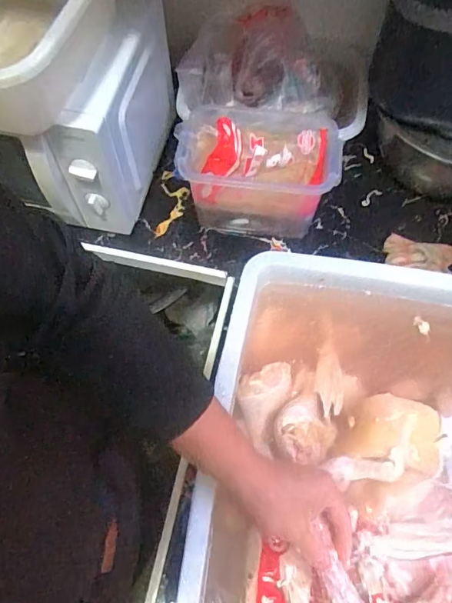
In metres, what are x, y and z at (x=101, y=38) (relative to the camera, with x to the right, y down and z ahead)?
(-0.157, -0.331, 0.607)

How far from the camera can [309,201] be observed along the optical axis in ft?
2.28

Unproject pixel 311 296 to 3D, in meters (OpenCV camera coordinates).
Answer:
(0.111, -0.006, 0.621)

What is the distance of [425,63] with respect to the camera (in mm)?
621

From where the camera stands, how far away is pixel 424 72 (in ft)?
2.07

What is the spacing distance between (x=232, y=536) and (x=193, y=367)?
0.687 feet

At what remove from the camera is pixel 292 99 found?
71.8 cm

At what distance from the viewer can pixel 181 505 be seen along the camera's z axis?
614mm

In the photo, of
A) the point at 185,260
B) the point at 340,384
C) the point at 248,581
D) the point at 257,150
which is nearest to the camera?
the point at 248,581

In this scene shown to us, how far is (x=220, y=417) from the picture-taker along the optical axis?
43.6 centimetres

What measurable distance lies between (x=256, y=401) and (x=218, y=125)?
391 millimetres

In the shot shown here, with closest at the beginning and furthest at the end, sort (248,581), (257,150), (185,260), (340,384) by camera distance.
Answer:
(248,581), (340,384), (257,150), (185,260)

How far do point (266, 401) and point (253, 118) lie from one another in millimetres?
415

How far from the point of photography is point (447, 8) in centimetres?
55.2

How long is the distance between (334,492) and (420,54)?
0.54 m

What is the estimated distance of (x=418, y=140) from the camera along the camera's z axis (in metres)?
0.70

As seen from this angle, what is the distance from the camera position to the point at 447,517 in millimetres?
495

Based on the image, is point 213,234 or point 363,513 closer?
point 363,513

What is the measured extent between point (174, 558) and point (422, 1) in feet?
2.38

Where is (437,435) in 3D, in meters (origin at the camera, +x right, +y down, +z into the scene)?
(0.231, 0.147, 0.528)

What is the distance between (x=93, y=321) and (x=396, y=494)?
14.34 inches

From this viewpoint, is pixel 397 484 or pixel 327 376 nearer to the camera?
pixel 397 484

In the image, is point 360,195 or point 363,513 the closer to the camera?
point 363,513
